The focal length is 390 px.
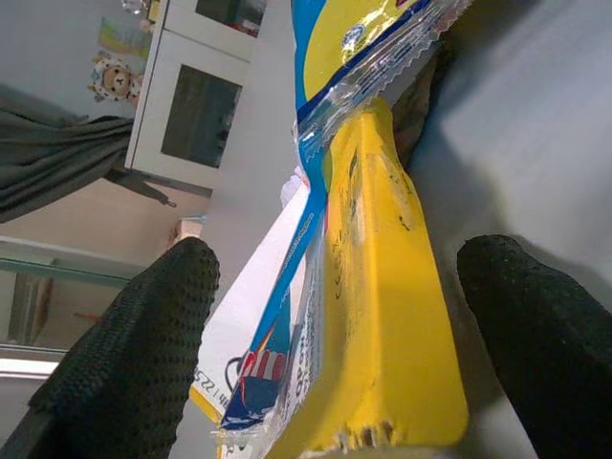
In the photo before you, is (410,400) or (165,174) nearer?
(410,400)

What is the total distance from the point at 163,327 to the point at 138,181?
4.212ft

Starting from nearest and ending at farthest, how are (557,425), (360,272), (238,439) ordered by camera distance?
(557,425)
(360,272)
(238,439)

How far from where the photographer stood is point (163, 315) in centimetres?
7.1

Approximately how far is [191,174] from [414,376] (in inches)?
39.22

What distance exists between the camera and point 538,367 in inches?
2.60

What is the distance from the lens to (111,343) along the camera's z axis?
0.202ft

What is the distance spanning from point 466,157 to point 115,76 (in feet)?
3.824

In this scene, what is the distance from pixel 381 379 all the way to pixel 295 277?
0.103m

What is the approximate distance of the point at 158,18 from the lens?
0.890 meters

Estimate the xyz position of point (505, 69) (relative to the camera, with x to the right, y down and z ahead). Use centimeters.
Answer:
(6.0, -5.0, 11.9)

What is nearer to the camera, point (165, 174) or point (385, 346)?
point (385, 346)

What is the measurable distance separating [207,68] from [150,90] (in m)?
0.144

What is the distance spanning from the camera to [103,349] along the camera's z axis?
0.061 meters

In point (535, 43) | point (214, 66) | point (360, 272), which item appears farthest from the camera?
point (214, 66)

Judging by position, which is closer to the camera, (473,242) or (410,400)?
(410,400)

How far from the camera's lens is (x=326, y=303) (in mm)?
101

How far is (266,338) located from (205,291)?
0.066m

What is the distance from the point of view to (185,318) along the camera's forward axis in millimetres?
80

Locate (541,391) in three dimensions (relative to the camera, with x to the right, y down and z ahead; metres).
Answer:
(0.039, 0.027, 0.066)

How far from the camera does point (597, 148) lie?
0.295 ft

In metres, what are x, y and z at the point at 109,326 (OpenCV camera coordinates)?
(-0.033, 0.016, 0.064)

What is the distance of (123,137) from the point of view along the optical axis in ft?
3.806
